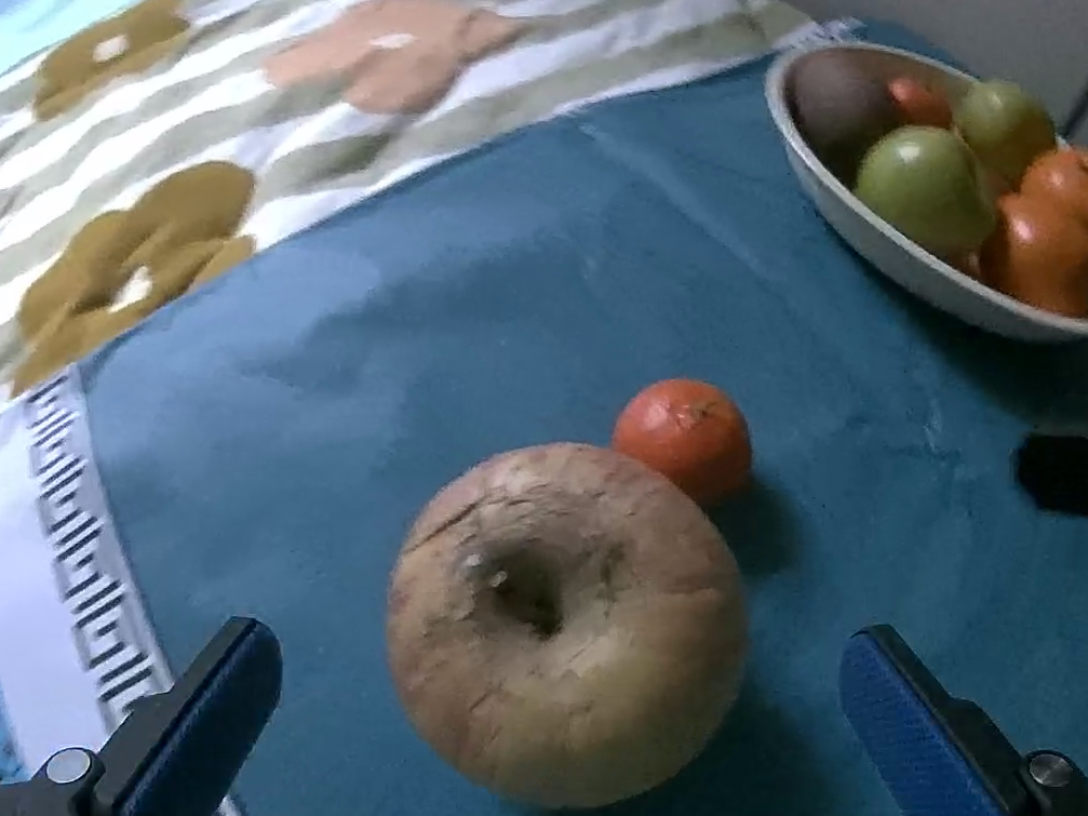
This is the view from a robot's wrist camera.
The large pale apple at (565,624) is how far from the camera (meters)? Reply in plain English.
Measured from the camera, the large pale apple at (565,624) is 0.110 m away.
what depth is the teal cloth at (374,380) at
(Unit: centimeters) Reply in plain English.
The z-distance from the camera to the teal cloth at (374,380) is 20.2 cm.
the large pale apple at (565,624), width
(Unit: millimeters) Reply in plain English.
Side to side, the width of the large pale apple at (565,624) is about 67 mm.
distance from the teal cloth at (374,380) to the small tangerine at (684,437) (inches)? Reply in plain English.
The vector from the teal cloth at (374,380) to the small tangerine at (684,437) has a length of 3.9 in.
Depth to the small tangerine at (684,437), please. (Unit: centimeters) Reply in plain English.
In this image, the depth of the small tangerine at (684,437) is roughly 16.3 cm.
